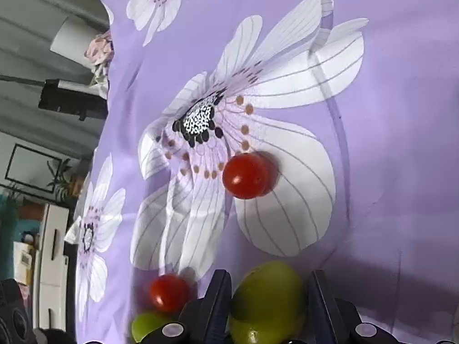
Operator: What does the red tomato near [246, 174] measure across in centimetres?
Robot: 2.7
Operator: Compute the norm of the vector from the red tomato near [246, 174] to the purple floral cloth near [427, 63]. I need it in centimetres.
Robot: 10.8
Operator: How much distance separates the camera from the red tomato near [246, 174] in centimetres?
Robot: 15.1
